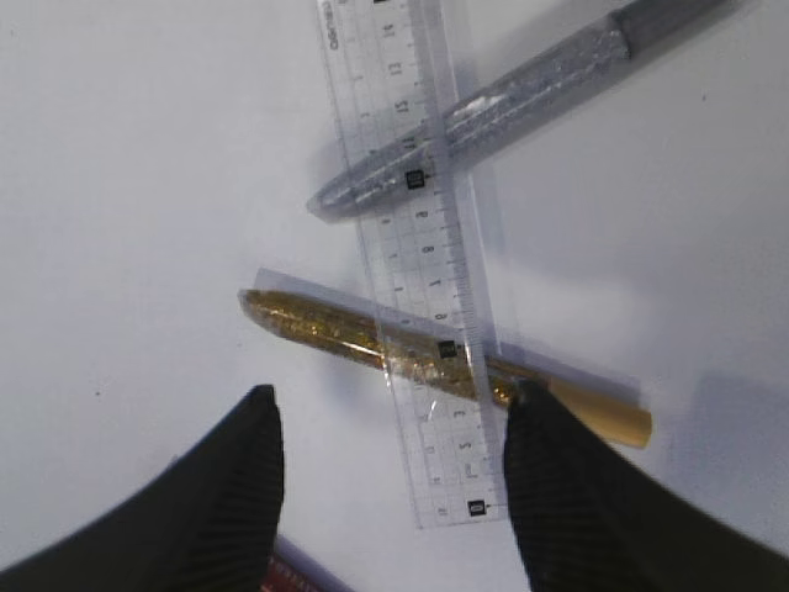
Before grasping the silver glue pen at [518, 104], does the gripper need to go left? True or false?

False.

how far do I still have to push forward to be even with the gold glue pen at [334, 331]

Approximately 63 mm.

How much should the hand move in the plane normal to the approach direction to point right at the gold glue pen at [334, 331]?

Left by 16 mm and down by 20 mm.

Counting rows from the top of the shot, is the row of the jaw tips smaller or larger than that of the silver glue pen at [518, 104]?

Larger.

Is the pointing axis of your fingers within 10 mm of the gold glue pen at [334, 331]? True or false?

False.

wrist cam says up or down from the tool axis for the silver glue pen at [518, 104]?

Up.

